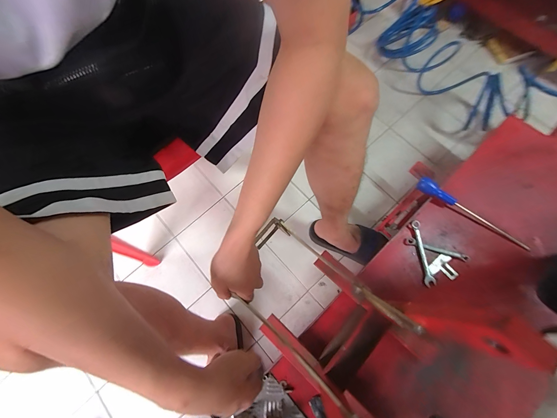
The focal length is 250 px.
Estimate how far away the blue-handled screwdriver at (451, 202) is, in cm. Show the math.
Edge pixels: (418, 181), (530, 249)
Actual span across the view ≈ 30.7 cm
Span in pixels = √((530 - 418)² + (249 - 181)²) = 131 px
Depth = focal length × actual span / span in pixels = 250 × 30.7 / 131 = 58.6 cm
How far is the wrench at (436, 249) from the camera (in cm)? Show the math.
Edge pixels: (403, 240), (467, 260)
Actual span across the view ≈ 15.4 cm
Span in pixels = √((467 - 403)² + (260 - 240)²) = 67 px
Depth = focal length × actual span / span in pixels = 250 × 15.4 / 67 = 57.5 cm
